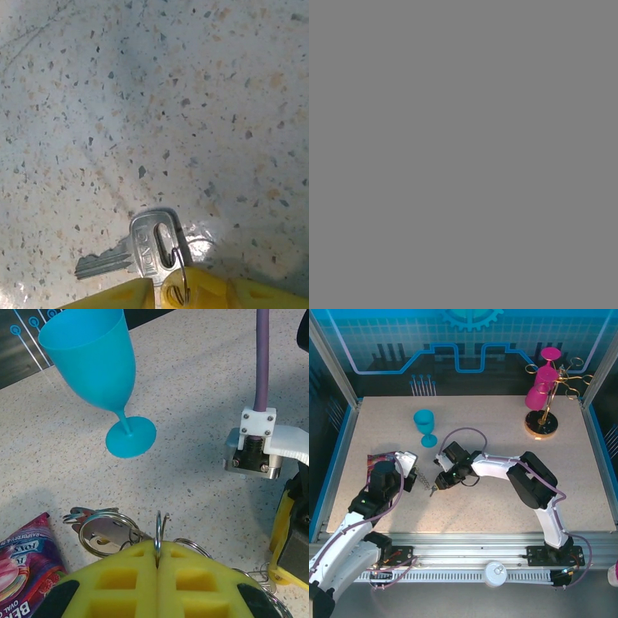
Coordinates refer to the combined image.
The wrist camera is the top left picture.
1. For alignment with the key at [144, 249], is a rightward move of the end effector required?
no
2. Forward distance along the gripper's axis, fingertips to the key at [144, 249], in cm? No need to be exact. Write numbers in words.
two centimetres
